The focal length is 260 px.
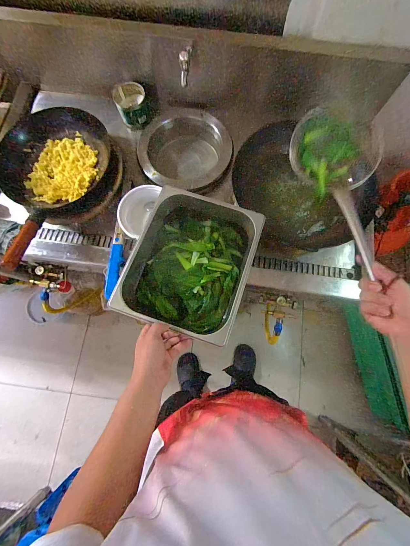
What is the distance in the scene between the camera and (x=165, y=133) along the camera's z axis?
2.731ft

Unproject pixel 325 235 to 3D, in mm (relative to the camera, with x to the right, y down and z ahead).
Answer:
(357, -112, 737)

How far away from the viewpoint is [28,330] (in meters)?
1.502

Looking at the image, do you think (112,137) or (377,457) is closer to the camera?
(112,137)

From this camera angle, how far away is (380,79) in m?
0.711

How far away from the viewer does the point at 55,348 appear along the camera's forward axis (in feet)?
4.884

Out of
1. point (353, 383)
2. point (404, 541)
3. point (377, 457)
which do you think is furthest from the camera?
point (353, 383)

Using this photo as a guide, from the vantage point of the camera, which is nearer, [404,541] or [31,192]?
[404,541]

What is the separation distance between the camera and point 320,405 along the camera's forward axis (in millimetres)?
1434

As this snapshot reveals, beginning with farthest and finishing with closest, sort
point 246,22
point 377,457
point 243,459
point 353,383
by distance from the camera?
point 353,383, point 377,457, point 246,22, point 243,459

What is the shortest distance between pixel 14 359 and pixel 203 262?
1.463m

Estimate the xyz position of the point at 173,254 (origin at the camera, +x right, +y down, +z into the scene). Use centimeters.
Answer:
(-7.6, -4.7, 63.9)

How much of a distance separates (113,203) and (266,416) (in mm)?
713

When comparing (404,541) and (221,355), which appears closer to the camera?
(404,541)

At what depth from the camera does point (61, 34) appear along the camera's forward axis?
790 millimetres

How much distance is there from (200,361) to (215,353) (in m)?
0.096

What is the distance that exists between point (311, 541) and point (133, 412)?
0.271 meters

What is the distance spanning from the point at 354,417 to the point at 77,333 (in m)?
1.576

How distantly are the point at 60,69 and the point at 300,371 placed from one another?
1.764 metres

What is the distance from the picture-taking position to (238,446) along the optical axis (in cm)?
34.9

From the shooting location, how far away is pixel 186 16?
68.7 cm

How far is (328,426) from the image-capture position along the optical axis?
1.265m

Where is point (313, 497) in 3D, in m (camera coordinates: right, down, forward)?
(0.112, 0.229, 0.266)
